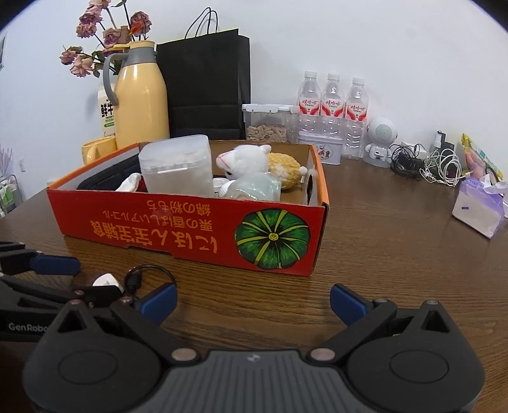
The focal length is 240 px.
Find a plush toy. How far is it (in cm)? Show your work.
Position in the image: (283, 165)
Endpoints: (275, 153), (297, 183)
Apparent size = sqrt((297 - 275)^2 + (183 - 153)^2) = 37 px
Real size: about 5.4 cm
Distance from the camera = focal length * real size / apparent size = 240 * 5.4 / 37 = 35.0 cm
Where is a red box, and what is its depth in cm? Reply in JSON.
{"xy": [272, 237], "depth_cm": 18.3}
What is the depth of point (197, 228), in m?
0.19
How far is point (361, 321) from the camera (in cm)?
7.2
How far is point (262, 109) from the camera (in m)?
0.48
